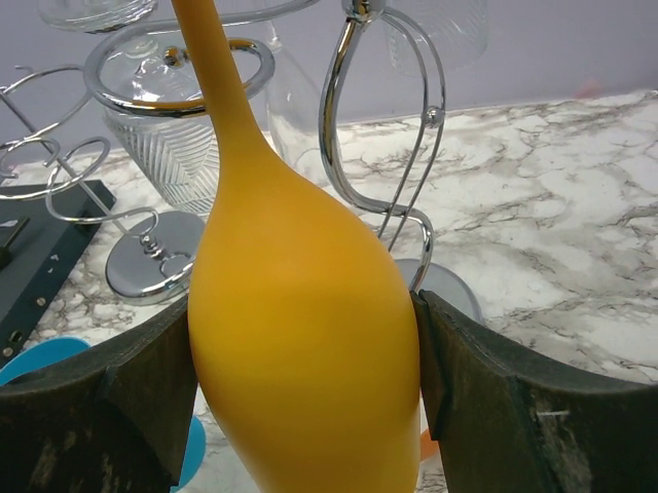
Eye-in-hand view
Operator: Please verify whether the lens is less than 3 cm from pixel column 60, row 393.
Robot: no
Operator: Please verify whether the lens is less than 30 cm from pixel column 370, row 89.
Robot: no
Operator: Please verify whether the lens is less than 32 cm from pixel column 56, row 52.
Robot: no
